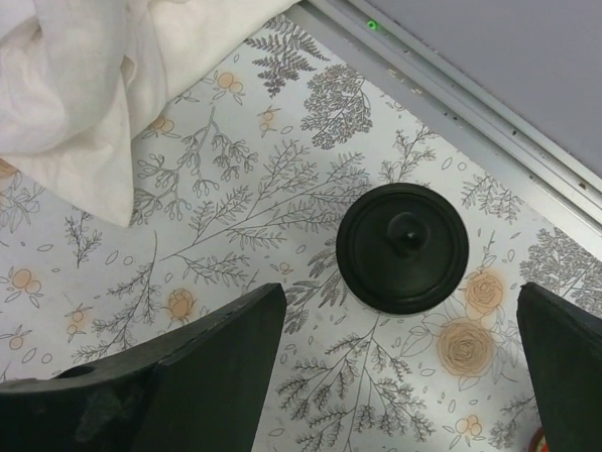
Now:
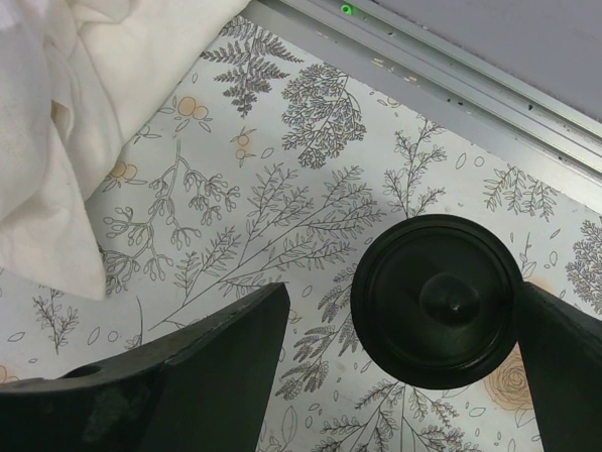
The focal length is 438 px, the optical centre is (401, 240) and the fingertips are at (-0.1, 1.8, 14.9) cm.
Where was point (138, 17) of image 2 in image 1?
[200, 1]
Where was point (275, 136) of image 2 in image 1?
[296, 117]
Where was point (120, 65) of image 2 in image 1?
[177, 36]
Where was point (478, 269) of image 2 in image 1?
[440, 236]
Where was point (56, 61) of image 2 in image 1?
[130, 24]
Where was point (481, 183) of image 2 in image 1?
[460, 184]
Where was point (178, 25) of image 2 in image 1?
[232, 13]
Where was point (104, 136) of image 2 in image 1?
[154, 92]
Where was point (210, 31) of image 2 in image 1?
[257, 22]
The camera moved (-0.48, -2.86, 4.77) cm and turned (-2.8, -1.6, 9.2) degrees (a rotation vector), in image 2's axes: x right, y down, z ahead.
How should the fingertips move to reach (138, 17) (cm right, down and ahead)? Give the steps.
Match in image 1: (200, 1)
Lens distortion: small
Without the rotation = (200, 1) rotated by (2.8, 1.6, -9.2) degrees = (172, 11)
Shift in x = 172 - 138 = 34 px
Pixels from centre = 172 - 401 = -229 px
Depth = (focal length * move right - pixels from centre * move ahead) / shift = (438 * (-0.48) - (-229) * 4.77) / 34 = (-210.24 - (-1092.33)) / 34 = 882.09 / 34 = 25.9 cm
Right of the camera ~ -15.8 cm
Down from the camera ~ -13.4 cm
From the fingertips = (right, down, depth) - fingertips = (-15.8, -13.4, 25.9) - (-0.1, 1.8, 14.9) = (-15.7, -15.2, 11.0) cm
Between the fingers? no
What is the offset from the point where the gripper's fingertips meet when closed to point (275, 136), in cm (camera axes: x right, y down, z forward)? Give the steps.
Match in image 1: (296, 117)
Lens distortion: small
Without the rotation = (296, 117) rotated by (2.8, 1.6, -9.2) degrees = (287, 112)
Shift in y = 112 - 136 = -24 px
Pixels from centre = 112 - 240 = -128 px
Depth = (focal length * move down - pixels from centre * move ahead) / shift = (438 * (-2.86) - (-128) * 4.77) / (-24) = (-1252.68 - (-610.56)) / (-24) = -642.12 / (-24) = 26.8 cm
Right of the camera = (x - centre x) * depth / focal length = (275 - 401) * 26.8 / 438 = -7.7 cm
Down from the camera = (y - centre y) * depth / focal length = (136 - 240) * 26.8 / 438 = -6.4 cm
From the fingertips = (right, down, depth) - fingertips = (-7.7, -6.4, 26.8) - (-0.1, 1.8, 14.9) = (-7.6, -8.2, 11.9) cm
Between the fingers? no
